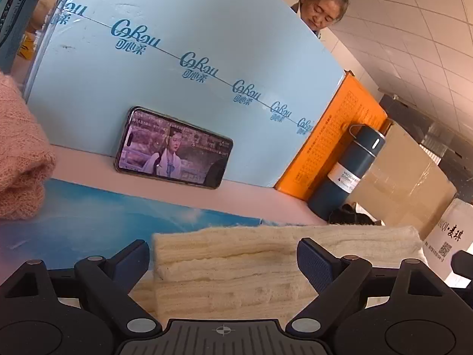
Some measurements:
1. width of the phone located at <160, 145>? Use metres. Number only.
0.073
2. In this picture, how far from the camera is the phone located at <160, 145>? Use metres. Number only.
0.322
